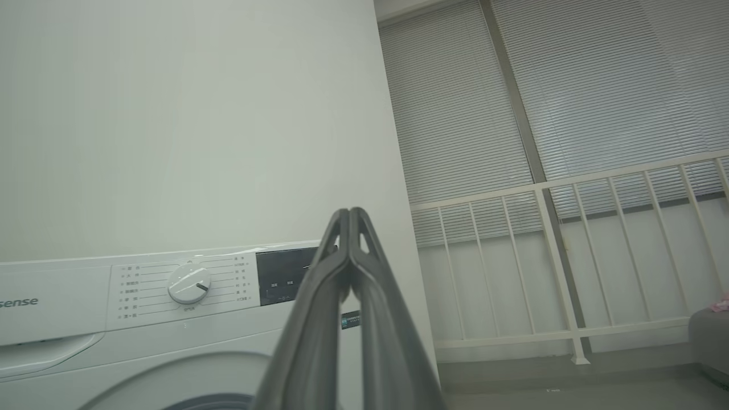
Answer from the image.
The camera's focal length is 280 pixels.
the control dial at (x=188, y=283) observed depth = 39.8 centimetres
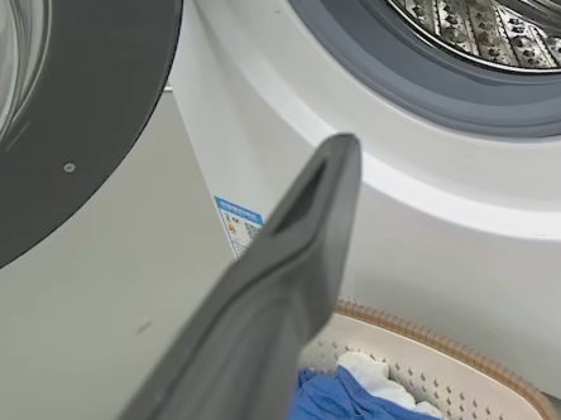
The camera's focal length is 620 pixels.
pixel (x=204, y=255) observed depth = 89.1 centimetres
